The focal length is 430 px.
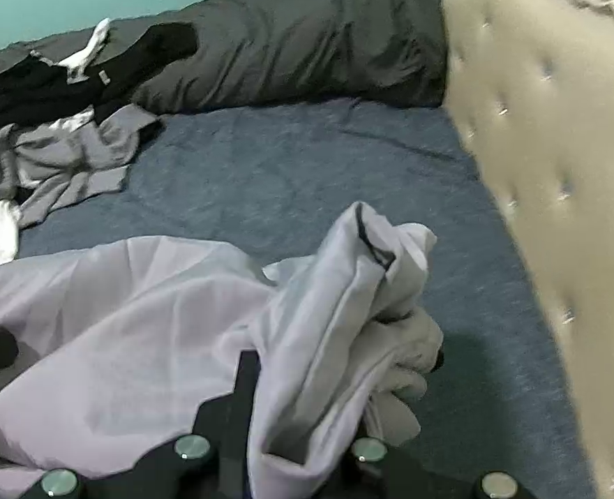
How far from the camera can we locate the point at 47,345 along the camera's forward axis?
0.456 feet

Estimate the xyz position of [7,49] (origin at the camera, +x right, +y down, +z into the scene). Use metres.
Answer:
(-0.849, -0.584, 0.913)

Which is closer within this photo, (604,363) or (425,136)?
(604,363)

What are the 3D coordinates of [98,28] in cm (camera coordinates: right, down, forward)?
(-49.5, -54.1, 85.4)

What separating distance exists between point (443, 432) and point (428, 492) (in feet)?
1.127

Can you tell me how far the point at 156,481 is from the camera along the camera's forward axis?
0.209ft

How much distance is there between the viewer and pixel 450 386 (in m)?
0.399

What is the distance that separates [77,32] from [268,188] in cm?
75.7

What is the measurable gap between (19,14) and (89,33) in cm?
30.1

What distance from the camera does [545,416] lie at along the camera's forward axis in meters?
0.352

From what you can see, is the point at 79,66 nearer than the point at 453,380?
No

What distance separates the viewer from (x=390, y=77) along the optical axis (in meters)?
0.742

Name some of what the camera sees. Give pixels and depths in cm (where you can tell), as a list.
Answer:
- garment (137,335)
- rolled dark grey duvet (313,49): 75.9 cm

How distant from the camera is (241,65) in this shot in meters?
0.793

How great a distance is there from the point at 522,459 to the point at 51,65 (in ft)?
3.581

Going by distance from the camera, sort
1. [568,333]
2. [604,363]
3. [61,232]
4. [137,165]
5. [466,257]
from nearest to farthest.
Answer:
[604,363]
[568,333]
[466,257]
[61,232]
[137,165]

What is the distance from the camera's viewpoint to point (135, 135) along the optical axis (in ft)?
2.521

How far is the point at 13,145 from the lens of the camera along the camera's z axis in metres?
0.658
